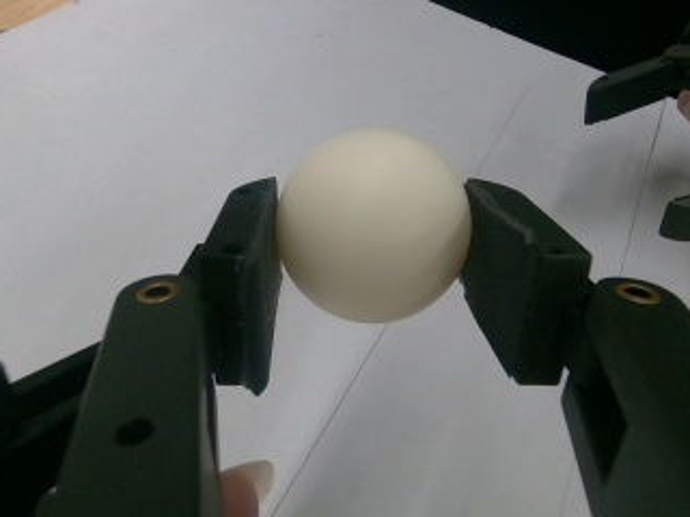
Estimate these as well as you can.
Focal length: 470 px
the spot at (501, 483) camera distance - 7 inches
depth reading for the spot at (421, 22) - 15 inches
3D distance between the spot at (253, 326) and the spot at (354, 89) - 10 inches
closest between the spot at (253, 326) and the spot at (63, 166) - the spot at (253, 326)
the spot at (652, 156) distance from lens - 12 inches
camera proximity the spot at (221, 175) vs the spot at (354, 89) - the spot at (221, 175)
